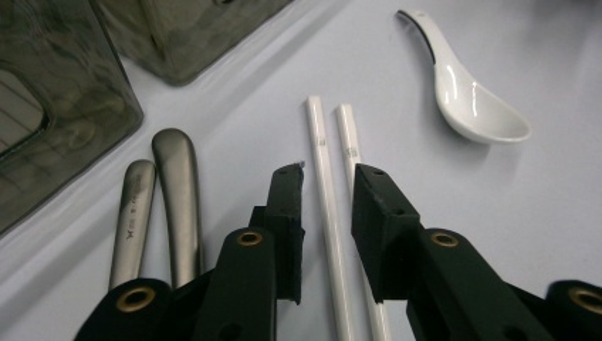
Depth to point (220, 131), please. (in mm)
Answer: Relative to the camera, point (220, 131) sits at a depth of 159 millimetres.
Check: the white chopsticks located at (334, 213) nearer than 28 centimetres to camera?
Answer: Yep
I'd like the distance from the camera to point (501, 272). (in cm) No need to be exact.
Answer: Point (501, 272) lies at roughly 14 centimetres from the camera.
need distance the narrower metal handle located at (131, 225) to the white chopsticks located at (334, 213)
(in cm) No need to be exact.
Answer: Taking depth into account, the narrower metal handle located at (131, 225) and the white chopsticks located at (334, 213) are 9 centimetres apart.
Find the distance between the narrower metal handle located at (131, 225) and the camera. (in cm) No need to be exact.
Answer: Measured from the camera, the narrower metal handle located at (131, 225) is 13 centimetres away.
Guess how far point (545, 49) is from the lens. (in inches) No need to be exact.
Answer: Looking through the camera, point (545, 49) is about 9 inches away.
